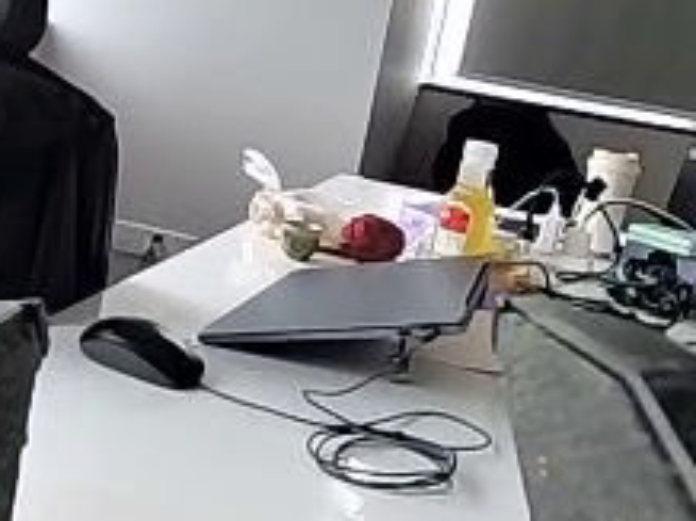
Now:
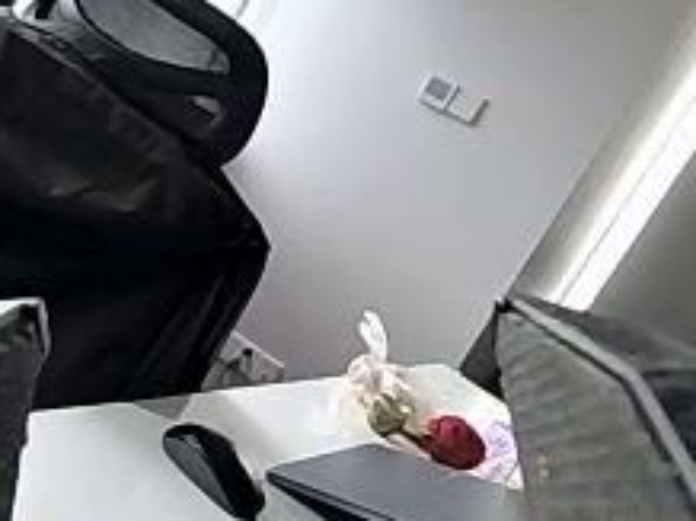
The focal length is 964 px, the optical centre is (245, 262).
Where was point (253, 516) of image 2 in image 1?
[196, 381]
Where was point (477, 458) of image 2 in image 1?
[398, 245]
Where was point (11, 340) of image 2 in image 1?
on the gripper
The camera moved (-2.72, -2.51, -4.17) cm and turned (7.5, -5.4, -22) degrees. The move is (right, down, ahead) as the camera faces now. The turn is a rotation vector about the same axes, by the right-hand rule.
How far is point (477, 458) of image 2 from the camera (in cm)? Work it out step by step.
Same point in image 1: (398, 245)
Lens distortion: small
Without the rotation = (398, 245) rotated by (-7.5, 5.4, 22) degrees = (463, 448)
Parallax in x = 463 - 477 = -14 px
Pixels from centre = 463 - 245 = 218 px
Depth = (focal length * move right - pixels from centre * move ahead) / parallax = (964 * (-2.72) - 218 * (-4.17)) / (-14) = (-2622.08 - (-909.06)) / (-14) = -1713.02 / (-14) = 122.4 cm
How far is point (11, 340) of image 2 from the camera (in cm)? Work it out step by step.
Same point in image 1: it moves with the camera, so can't triangulate
Estimated depth: about 9.3 cm
